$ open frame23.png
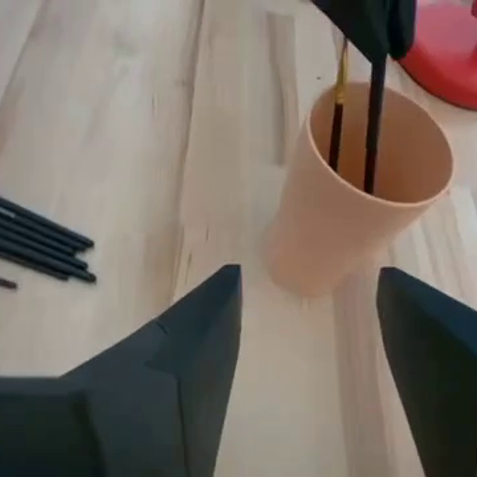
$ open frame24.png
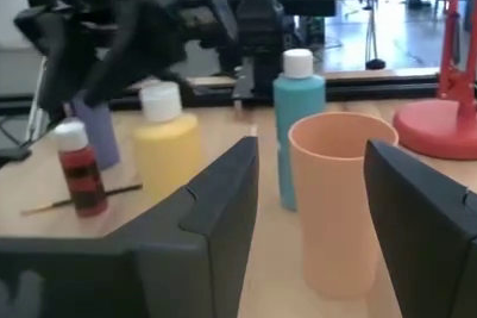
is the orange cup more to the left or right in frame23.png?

right

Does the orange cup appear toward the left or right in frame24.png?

right

